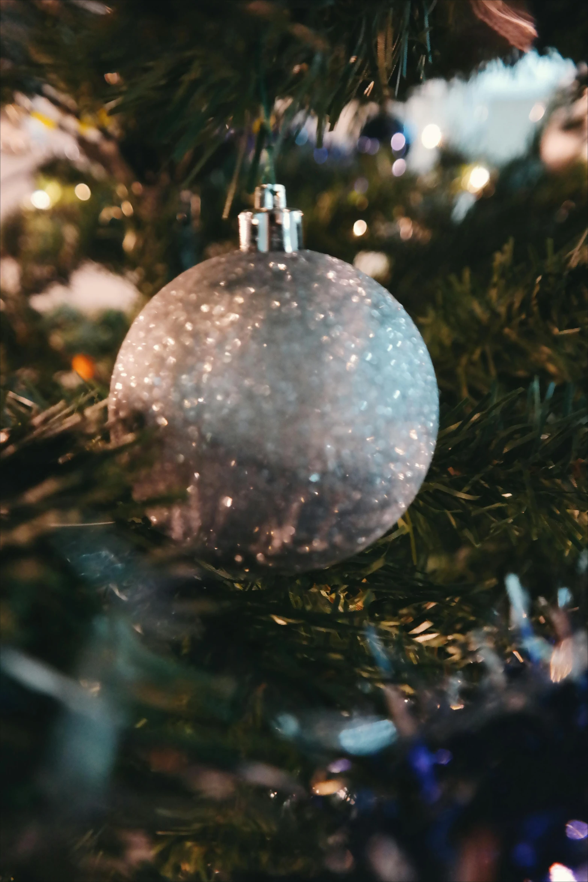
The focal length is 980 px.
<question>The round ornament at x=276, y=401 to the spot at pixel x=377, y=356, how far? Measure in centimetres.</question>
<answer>2.1 centimeters.</answer>
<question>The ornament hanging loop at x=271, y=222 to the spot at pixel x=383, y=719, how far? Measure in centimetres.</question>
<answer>9.5 centimeters.</answer>
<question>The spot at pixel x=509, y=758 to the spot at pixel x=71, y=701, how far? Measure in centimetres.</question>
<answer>9.0 centimeters.</answer>
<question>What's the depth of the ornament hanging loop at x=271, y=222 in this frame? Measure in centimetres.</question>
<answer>18.8 centimeters.</answer>
